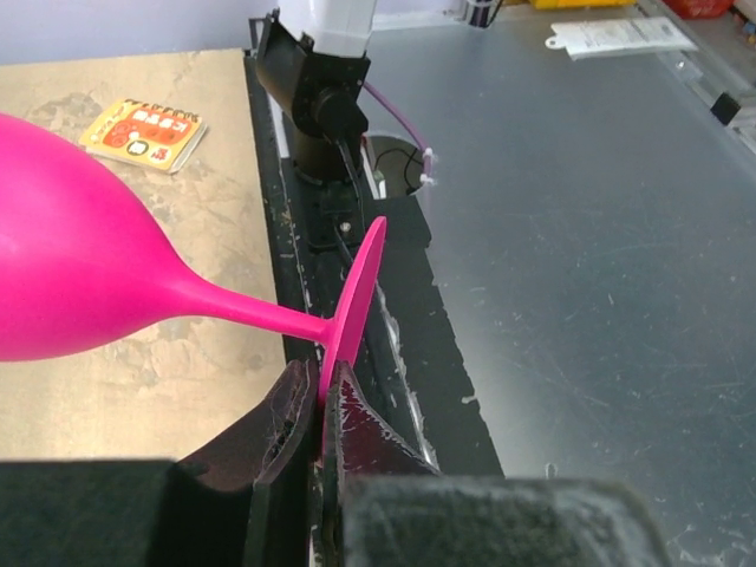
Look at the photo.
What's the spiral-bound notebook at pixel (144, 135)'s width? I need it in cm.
About 11.5 cm across.
